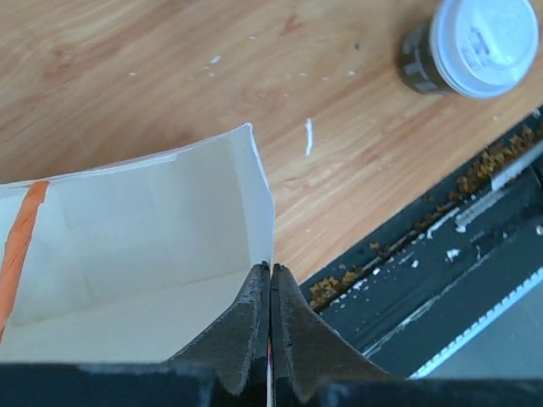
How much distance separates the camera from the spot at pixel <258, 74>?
42.4 cm

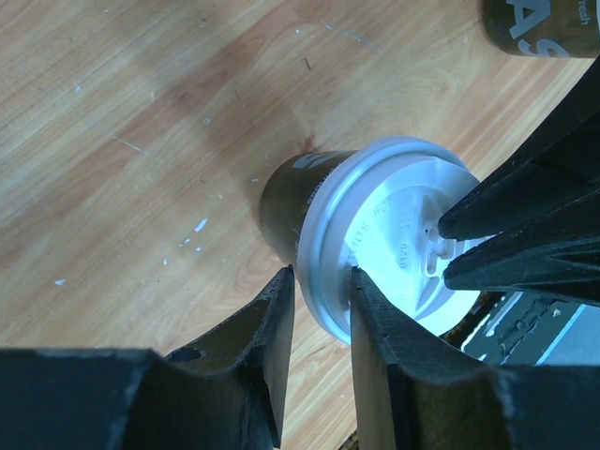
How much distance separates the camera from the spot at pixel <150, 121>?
19.7 cm

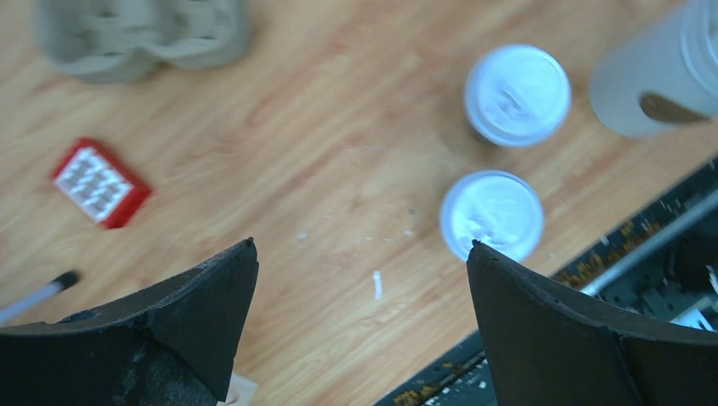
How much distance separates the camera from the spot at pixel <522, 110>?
31.8 cm

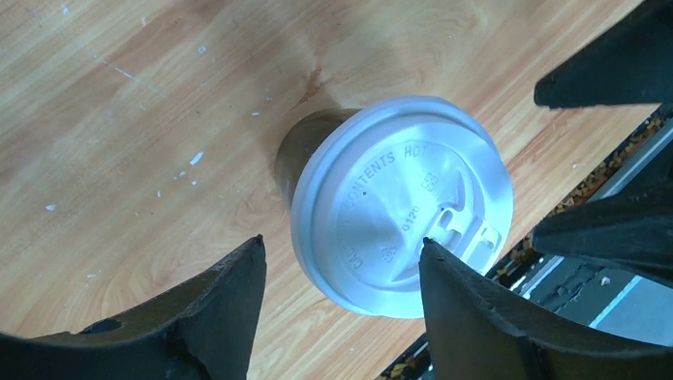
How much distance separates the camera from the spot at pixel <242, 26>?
21.0 cm

